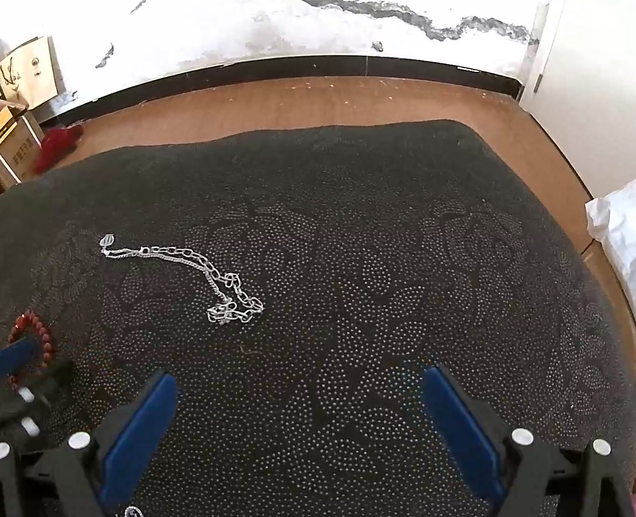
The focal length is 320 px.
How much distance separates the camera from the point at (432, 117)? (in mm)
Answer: 1095
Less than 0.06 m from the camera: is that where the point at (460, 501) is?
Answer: No
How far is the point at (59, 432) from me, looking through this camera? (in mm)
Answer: 132
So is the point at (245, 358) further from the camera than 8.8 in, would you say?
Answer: No
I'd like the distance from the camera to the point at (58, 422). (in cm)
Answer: 14
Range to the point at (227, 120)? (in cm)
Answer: 108
